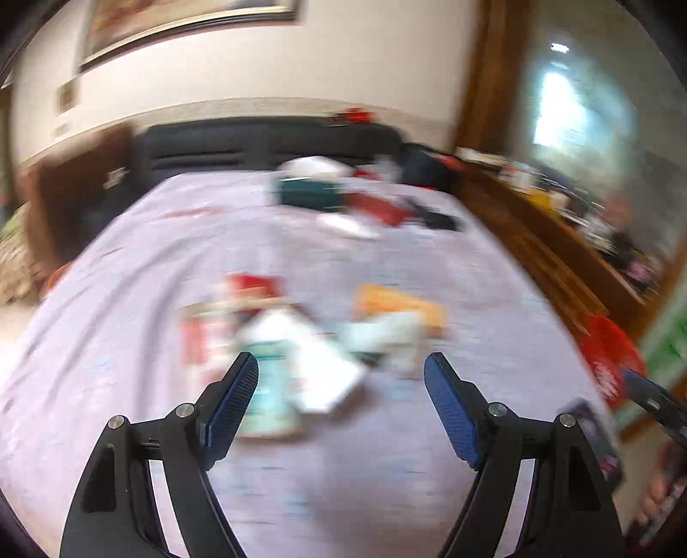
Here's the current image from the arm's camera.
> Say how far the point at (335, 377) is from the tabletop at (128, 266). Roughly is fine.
~368 mm
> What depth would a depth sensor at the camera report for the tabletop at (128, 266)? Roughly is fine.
~317 mm
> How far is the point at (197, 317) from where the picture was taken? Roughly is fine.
~235 mm
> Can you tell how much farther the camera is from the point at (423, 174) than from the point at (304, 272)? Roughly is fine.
~924 mm
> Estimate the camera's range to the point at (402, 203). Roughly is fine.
~625 mm
